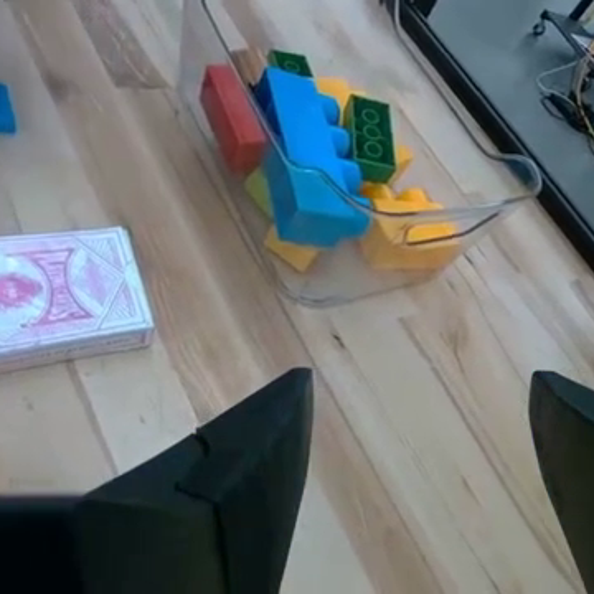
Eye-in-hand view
the green brick seen at (367, 114) up/down offset (gripper frame) - up 4.3 cm
the green brick seen at (367, 114) horizontal offset from tool tip - left 1.6 cm
TCP lateral offset to the big blue brick seen at (315, 216) - left 4.5 cm
end effector approach distance the green brick seen at (367, 114) - 32.4 cm
remaining fingertip advance to the big blue brick seen at (315, 216) - 22.0 cm
gripper advance to level with the white-and-red card pack - 14.5 cm
